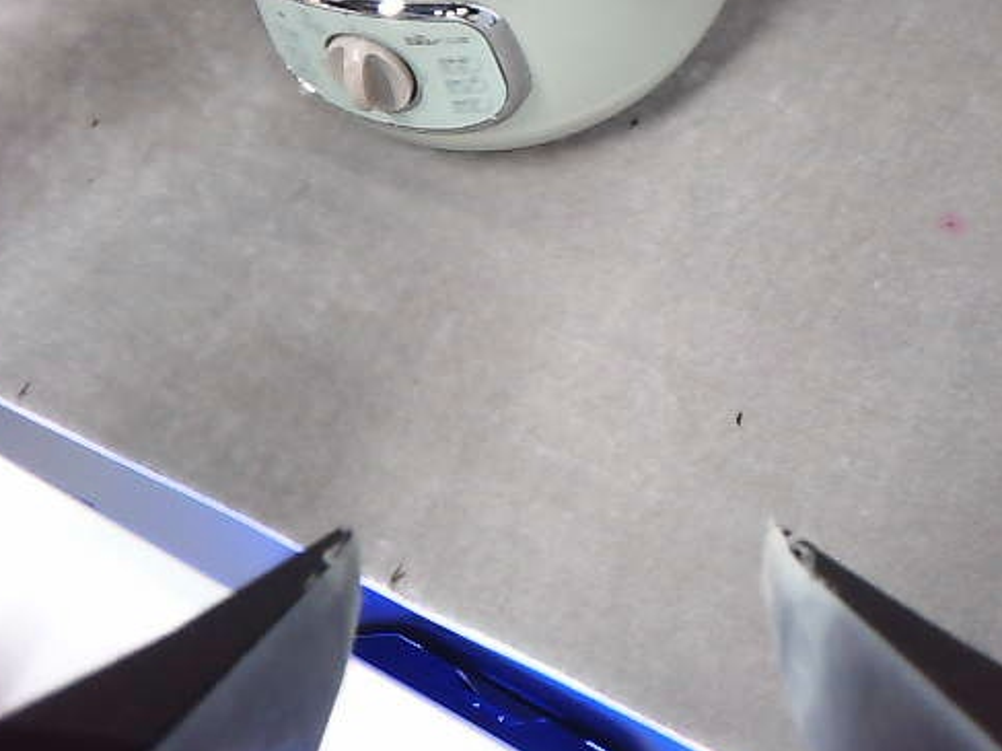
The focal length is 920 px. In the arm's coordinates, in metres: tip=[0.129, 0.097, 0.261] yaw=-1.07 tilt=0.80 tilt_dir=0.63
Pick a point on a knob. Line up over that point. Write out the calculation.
Knob: at (377, 79)
Going straight down, the gripper lands at: (658, 704)
Gap right in the picture ≈ -0.108 m
Gap up in the picture ≈ 0.243 m
Picture right, in the arm's axes = (cos(yaw), sin(yaw)) = (cos(-1.07), sin(-1.07)) = (0.480, -0.877)
Picture up, in the arm's axes = (-sin(yaw), cos(yaw)) = (0.877, 0.480)
Move = gap right * picture right + gap up * picture up = -0.108 * (0.480, -0.877) + 0.243 * (0.877, 0.480) = (0.161, 0.211) m
New position = tip + move = (0.129, 0.097) + (0.161, 0.211) = (0.290, 0.308) m
Length of the move = sqrt(0.161^2 + 0.211^2) = 0.265 m
Lined up before moving (within 0.02 m)? 0.265 >= 0.02, so no
